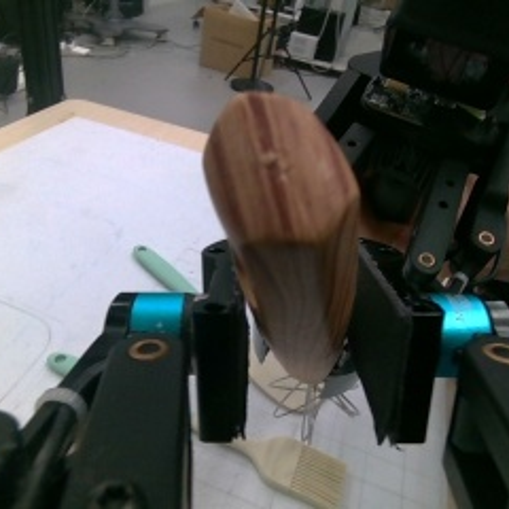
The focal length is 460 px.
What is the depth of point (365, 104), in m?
0.169
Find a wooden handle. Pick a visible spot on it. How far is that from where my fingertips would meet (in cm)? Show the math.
Where the fingertips would meet: pixel (291, 284), depth ≈ 11.4 cm
Wooden handle: pixel (278, 174), depth ≈ 6.0 cm
Ahead = object depth - fingertip depth = 6.0 - 11.4 = -5.4 cm
Right of the fingertips ≈ -0.6 cm
Down from the fingertips ≈ -1.8 cm
Straight-line distance = √(ahead² + right² + down²) = √((-5.4)² + (-0.6)² + (-1.8)²) = 5.7 cm
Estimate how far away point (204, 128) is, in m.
2.226
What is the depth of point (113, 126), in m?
0.650
